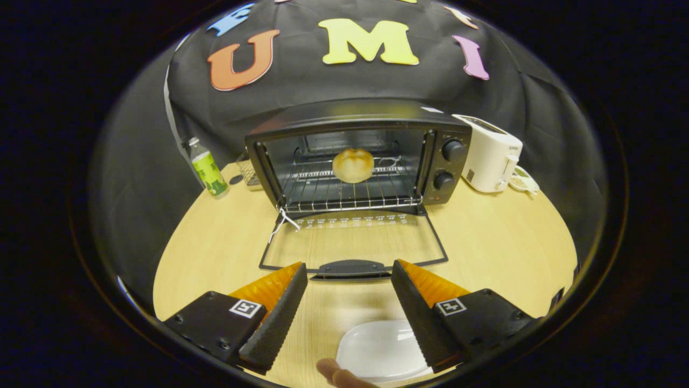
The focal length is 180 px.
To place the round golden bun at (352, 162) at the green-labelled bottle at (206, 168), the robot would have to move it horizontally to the left in the image.
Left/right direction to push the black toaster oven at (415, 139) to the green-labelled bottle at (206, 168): left.
